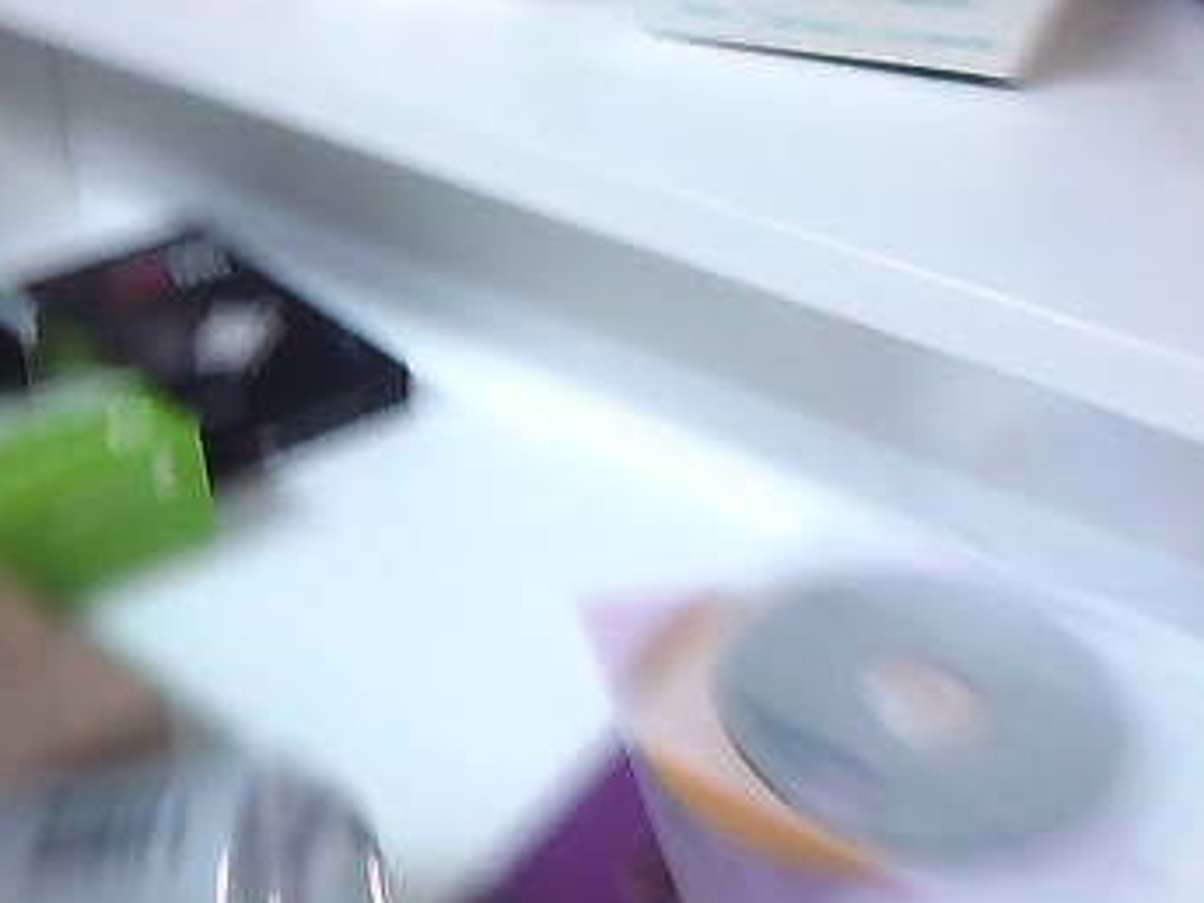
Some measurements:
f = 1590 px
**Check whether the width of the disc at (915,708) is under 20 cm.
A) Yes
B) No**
A

